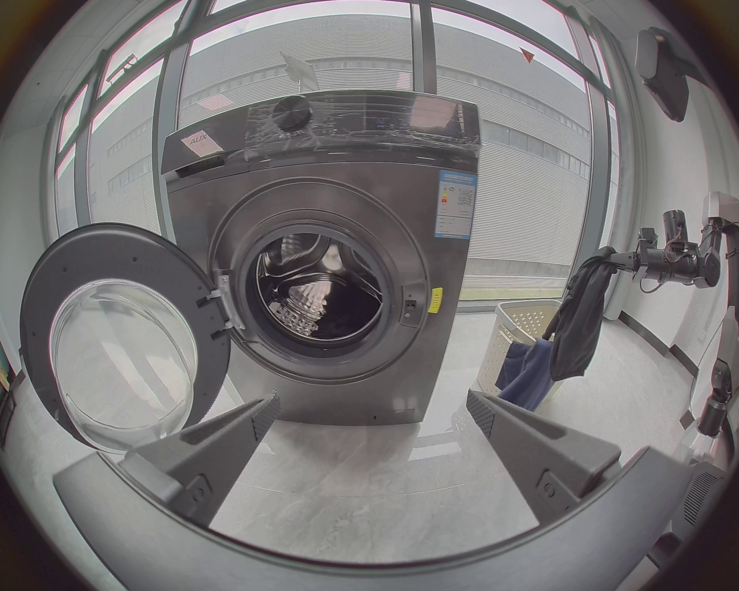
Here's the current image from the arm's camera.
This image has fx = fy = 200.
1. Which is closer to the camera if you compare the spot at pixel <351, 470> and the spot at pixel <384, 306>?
The spot at pixel <384, 306>.
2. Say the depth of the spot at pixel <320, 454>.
0.493 m.
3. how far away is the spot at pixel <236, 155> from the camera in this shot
0.242 m.
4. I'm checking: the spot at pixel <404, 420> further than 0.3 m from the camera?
Yes.
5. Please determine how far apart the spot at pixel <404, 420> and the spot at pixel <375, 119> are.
0.740 m.
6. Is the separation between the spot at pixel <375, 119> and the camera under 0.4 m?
Yes.
